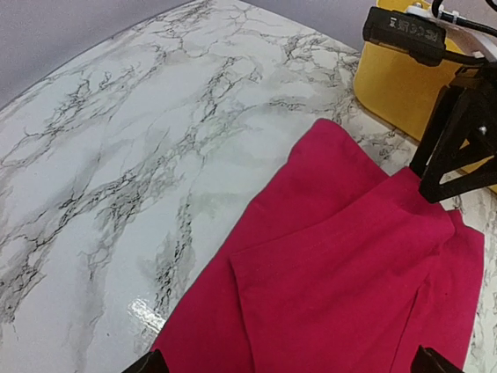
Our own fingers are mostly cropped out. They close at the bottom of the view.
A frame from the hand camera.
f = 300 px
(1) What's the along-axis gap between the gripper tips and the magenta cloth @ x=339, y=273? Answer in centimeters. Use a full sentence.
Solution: To be level with the magenta cloth @ x=339, y=273, the gripper must still advance 10.7 centimeters.
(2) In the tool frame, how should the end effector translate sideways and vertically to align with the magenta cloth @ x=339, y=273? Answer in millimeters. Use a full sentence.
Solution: It's 35 millimeters right and 34 millimeters down in the gripper's frame.
